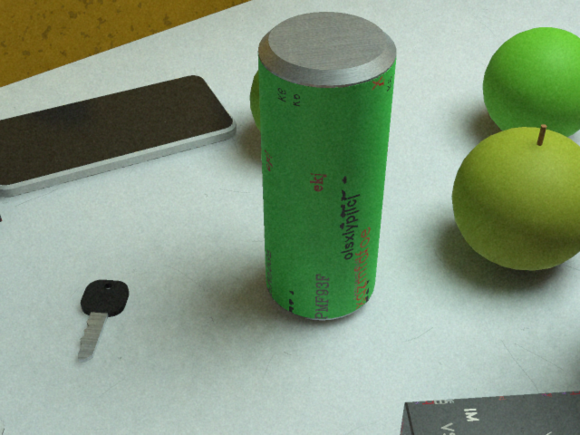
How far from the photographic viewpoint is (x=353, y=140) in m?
0.31

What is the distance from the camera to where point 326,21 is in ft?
1.03

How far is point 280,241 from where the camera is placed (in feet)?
1.14

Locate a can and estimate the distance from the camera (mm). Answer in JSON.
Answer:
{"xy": [323, 159], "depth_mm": 309}

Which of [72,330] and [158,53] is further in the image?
[158,53]

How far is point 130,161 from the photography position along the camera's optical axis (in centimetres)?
46.2

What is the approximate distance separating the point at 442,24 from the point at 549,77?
0.578ft

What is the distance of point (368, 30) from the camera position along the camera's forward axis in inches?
12.19

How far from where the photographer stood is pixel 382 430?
13.01 inches

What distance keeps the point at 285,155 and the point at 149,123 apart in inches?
7.50

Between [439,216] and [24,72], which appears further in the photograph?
[24,72]

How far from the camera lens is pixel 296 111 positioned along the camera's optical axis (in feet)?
0.98

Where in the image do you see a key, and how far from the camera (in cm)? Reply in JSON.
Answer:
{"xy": [100, 311], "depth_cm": 37.6}

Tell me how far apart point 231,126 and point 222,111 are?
0.054ft

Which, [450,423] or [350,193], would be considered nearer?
[450,423]

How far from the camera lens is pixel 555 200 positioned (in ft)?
1.17

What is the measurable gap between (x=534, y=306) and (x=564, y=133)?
0.397 feet

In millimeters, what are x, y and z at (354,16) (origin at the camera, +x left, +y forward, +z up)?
(-26, 318, 80)

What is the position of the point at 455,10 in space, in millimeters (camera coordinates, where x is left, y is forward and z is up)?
(-126, 610, 158)
